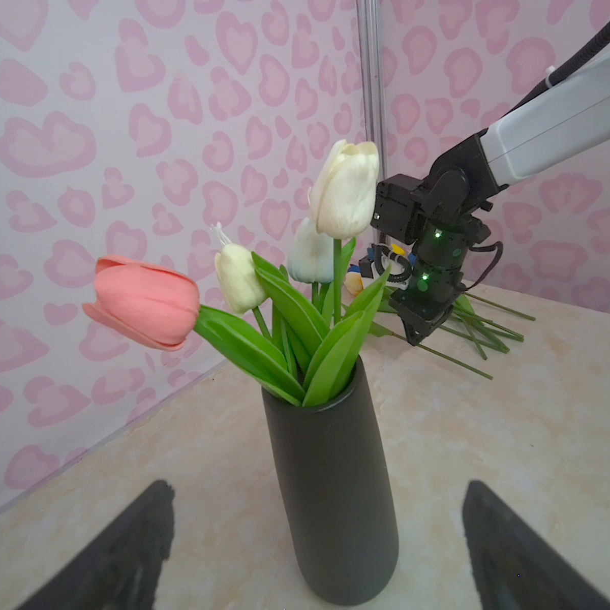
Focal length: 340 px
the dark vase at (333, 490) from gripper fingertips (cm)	15.3
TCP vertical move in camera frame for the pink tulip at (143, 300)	up
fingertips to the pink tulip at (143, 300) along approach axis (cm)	6.4
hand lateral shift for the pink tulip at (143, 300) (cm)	left 6.8
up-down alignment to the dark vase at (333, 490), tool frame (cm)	down 12.1
